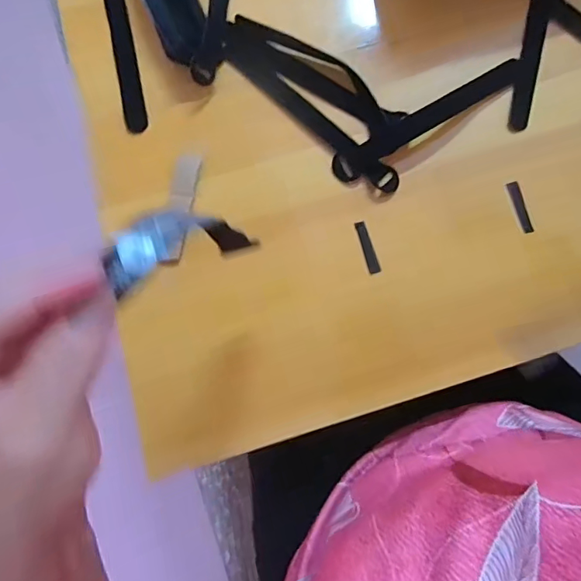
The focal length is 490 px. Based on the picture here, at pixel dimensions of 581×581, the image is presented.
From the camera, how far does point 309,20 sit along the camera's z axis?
0.435m

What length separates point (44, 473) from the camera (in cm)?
18.5

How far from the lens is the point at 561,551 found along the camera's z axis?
0.230 m

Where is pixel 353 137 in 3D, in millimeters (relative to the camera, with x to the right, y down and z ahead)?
(57, -138, 400)

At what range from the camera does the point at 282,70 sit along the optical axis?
410 mm

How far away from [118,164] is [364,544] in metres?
0.333

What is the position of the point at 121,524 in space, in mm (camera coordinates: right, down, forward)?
(-260, 355, 905)

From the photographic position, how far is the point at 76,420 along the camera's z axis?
0.632 feet

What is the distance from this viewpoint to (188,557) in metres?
0.941

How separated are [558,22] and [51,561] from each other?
509mm

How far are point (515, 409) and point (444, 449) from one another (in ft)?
0.258

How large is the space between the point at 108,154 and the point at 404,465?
0.344 metres

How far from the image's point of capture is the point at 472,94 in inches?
15.30

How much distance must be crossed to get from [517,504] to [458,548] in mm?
36

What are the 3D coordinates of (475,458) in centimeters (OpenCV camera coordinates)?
(11.1, 9.2, 29.5)

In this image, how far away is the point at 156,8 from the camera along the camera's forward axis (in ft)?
1.308

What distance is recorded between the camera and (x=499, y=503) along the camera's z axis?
0.858ft
